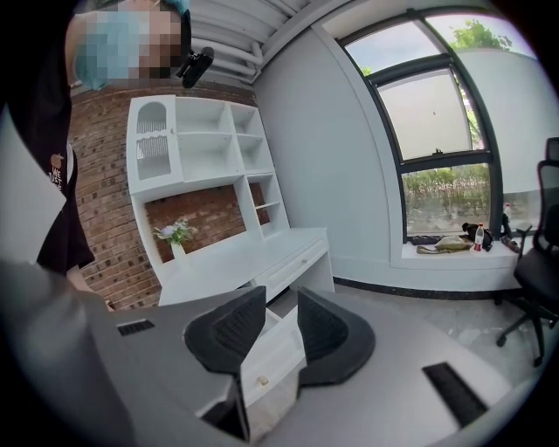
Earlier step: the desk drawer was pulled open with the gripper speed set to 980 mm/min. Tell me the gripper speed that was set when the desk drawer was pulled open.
The gripper speed was set to 980 mm/min.
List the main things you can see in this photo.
I can see a white desk with a hutch, a vase of flowers, a brick wall, a window with items on its sill, a black office chair, a person at the left and the black gripper jaws.
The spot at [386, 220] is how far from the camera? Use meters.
0.846
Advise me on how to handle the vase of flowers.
Grip the vase gently around its body, keep it upright, and avoid crushing the flowers.
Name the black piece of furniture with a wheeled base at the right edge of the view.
An office chair
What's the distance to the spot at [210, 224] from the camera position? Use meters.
1.026
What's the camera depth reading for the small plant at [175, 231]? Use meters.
0.677
